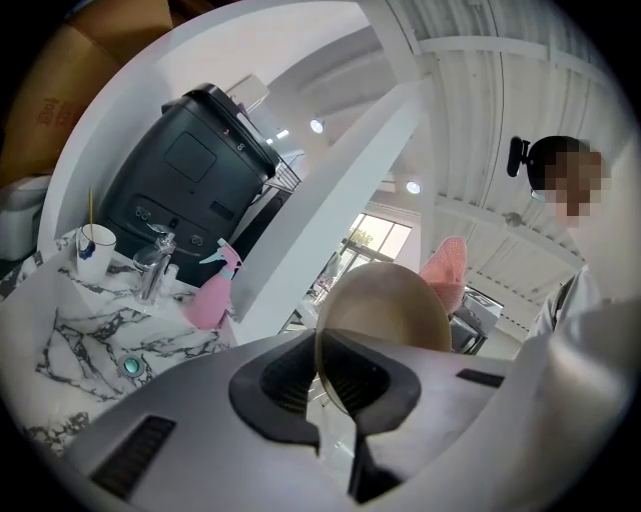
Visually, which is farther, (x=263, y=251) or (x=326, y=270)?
(x=326, y=270)

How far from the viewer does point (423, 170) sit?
4.624 ft

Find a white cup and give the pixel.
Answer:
(96, 253)

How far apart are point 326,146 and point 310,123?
947mm

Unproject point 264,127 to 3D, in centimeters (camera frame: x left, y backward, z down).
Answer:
(178.0, -396.7, -426.1)

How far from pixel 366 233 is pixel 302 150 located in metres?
4.16

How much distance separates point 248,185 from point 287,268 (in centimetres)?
40.2

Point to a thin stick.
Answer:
(90, 205)

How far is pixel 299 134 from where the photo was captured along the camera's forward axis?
419.3 centimetres

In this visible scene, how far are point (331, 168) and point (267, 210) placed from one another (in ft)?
1.58

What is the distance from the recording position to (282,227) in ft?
1.87

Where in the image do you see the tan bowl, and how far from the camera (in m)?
(388, 311), 0.136 m

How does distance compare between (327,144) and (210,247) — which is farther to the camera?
(327,144)

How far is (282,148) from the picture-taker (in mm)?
4500

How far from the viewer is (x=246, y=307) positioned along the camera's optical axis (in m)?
0.48

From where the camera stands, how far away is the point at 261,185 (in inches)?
26.04

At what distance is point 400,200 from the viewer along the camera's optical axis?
470.4cm

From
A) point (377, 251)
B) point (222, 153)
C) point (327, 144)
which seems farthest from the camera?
point (377, 251)

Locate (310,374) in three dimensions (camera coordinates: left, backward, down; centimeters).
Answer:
(0.6, -9.4, 8.7)

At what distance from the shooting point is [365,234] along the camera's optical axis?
6413 mm

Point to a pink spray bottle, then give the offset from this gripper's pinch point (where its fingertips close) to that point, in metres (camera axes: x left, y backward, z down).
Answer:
[212, 296], offset (0.243, -0.180, 0.037)
